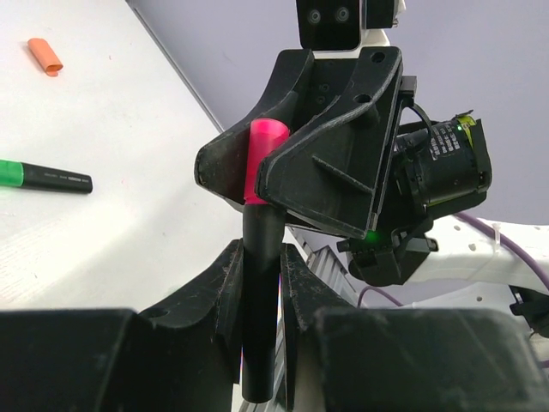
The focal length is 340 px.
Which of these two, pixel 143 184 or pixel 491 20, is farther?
pixel 491 20

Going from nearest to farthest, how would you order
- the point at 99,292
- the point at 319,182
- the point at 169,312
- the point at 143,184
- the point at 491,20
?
the point at 169,312, the point at 319,182, the point at 99,292, the point at 143,184, the point at 491,20

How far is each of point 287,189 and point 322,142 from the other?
0.111 feet

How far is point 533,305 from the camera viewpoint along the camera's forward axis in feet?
1.217

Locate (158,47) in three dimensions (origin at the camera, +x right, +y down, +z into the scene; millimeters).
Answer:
(-235, -323, 660)

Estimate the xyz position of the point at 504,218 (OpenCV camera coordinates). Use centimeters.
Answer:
(44.5, 1.5, 64.9)

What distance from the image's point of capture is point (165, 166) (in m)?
0.529

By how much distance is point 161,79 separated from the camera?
0.619m

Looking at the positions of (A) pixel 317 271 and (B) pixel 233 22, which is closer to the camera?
(B) pixel 233 22

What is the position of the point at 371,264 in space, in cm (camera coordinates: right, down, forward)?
(7.9, 4.5, 28.1)

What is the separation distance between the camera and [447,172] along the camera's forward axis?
0.750 feet

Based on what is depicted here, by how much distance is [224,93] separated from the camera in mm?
735

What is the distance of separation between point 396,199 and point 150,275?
0.312 m

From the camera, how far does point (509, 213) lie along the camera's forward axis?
64.3 cm

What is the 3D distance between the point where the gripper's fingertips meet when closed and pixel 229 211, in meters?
0.465

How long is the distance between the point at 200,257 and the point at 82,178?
0.630 feet

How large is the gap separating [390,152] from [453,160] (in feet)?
0.214

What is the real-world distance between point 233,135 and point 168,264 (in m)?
0.357

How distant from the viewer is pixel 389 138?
7.46 inches

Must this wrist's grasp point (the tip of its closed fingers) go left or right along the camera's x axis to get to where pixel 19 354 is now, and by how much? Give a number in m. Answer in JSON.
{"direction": "left", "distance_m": 0.019}

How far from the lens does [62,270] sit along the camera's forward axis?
343 mm

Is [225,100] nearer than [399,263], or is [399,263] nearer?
[399,263]

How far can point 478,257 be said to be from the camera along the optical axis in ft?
1.013

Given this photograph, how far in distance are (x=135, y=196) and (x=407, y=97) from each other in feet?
1.254

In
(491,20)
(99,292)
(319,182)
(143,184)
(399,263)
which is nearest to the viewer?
(319,182)

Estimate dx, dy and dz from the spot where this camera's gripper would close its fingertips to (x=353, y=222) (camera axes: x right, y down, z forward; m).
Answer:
(0.043, -0.010, 0.014)

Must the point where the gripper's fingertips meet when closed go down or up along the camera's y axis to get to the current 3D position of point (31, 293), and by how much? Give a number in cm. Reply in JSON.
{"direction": "down", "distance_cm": 6.1}
